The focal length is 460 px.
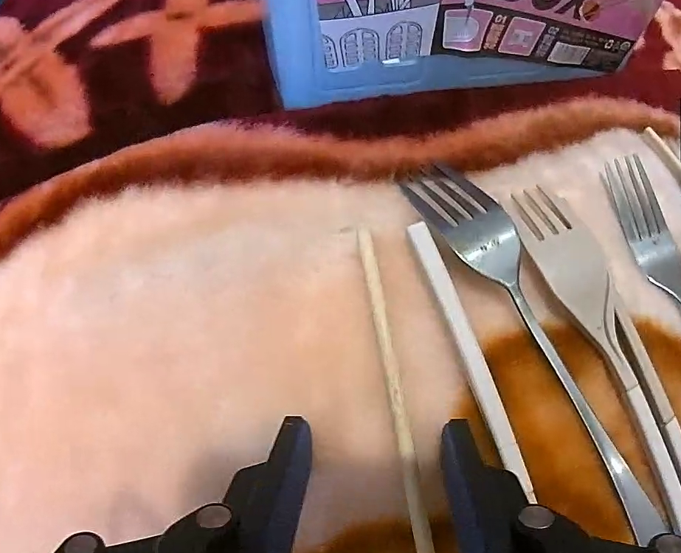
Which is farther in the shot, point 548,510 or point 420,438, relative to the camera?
point 420,438

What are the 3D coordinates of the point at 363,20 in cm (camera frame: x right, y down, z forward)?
(0.6, -9.0, 14.1)

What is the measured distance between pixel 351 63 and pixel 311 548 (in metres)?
0.164

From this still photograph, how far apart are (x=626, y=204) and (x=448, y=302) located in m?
0.091

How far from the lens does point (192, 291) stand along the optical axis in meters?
0.138

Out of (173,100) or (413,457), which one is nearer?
(413,457)

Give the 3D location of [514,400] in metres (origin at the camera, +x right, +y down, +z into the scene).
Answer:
(0.052, 0.037, 0.125)

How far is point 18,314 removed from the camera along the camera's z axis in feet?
0.445

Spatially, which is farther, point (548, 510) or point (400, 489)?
point (400, 489)

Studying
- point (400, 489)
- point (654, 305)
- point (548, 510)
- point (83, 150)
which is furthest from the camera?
point (83, 150)

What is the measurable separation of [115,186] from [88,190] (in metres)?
0.012

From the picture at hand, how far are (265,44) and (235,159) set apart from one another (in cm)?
7.2

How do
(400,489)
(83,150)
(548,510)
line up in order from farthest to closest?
(83,150)
(400,489)
(548,510)

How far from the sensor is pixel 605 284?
5.23 inches

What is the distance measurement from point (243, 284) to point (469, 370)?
0.073 metres

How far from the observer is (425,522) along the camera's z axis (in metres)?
0.111

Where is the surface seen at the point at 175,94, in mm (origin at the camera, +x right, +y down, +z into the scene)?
(-73, -81, 180)

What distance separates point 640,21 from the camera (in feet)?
0.528

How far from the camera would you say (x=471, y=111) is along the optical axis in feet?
0.560

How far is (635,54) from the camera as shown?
0.734 feet

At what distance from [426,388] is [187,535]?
8.1 cm

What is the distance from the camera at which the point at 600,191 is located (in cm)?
15.5

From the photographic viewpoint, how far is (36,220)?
151 millimetres
